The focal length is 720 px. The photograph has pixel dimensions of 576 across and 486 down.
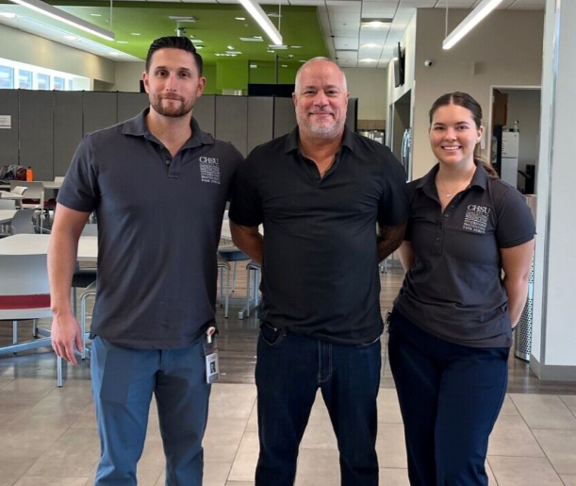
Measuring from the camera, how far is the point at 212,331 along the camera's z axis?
235 centimetres

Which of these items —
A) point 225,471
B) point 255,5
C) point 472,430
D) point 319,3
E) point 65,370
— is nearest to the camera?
point 472,430

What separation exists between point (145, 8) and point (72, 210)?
11.2 metres

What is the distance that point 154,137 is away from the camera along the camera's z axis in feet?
7.36

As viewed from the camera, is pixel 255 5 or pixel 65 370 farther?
pixel 255 5

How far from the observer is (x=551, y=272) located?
467 centimetres

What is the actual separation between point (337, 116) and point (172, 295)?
2.48 feet

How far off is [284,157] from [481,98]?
9849 mm

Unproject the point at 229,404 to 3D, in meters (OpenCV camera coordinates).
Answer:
(-0.34, 0.93, 4.19)

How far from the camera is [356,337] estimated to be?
2.29m

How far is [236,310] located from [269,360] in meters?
4.53

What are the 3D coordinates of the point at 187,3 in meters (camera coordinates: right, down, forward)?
(-1.70, -4.05, 12.23)

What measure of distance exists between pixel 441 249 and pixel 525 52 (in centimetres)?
1012

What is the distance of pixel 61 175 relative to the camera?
14.1 metres

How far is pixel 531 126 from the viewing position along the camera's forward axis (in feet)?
47.0

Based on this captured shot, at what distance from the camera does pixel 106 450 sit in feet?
7.47

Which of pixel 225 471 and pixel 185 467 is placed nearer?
pixel 185 467

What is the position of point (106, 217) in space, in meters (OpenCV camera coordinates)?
(-0.56, -0.08, 2.24)

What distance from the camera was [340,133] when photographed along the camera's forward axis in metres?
2.30

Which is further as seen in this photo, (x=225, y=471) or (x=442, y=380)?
(x=225, y=471)

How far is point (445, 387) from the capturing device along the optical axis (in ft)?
7.45

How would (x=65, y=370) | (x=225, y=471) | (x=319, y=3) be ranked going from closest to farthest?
(x=225, y=471), (x=65, y=370), (x=319, y=3)

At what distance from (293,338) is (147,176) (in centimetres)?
68
